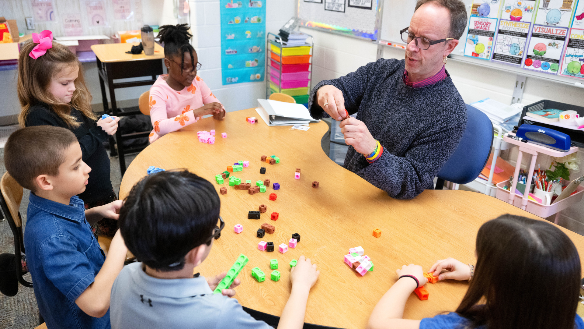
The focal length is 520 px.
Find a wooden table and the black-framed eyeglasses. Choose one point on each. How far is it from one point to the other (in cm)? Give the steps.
Wooden table: at (125, 69), depth ≈ 279.5 cm
Black-framed eyeglasses: at (420, 40), depth ≈ 158.2 cm
Gap in the image plane ≈ 129.2 cm
Depth gap = 279.5 - 158.2 = 121.3 cm
Distance = √(gap in the image plane² + depth gap²) = √(129.2² + 121.3²) = 177.2 cm
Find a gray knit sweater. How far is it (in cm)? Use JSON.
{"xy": [401, 125], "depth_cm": 165.3}
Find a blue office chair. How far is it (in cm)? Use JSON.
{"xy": [469, 151], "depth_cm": 181.2}
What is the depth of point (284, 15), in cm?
349.6
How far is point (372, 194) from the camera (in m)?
1.617
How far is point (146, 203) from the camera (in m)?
1.052
